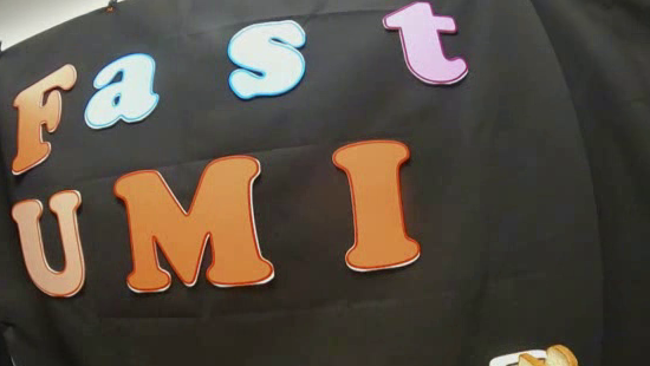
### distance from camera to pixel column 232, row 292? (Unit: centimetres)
73.9 centimetres

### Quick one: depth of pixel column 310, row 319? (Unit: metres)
0.724 metres

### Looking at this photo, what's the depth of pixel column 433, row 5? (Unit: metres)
0.886 metres

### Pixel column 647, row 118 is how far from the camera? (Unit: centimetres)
62.0 centimetres

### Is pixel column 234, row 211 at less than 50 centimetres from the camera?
no

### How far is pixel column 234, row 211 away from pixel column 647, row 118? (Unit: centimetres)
95.1 centimetres

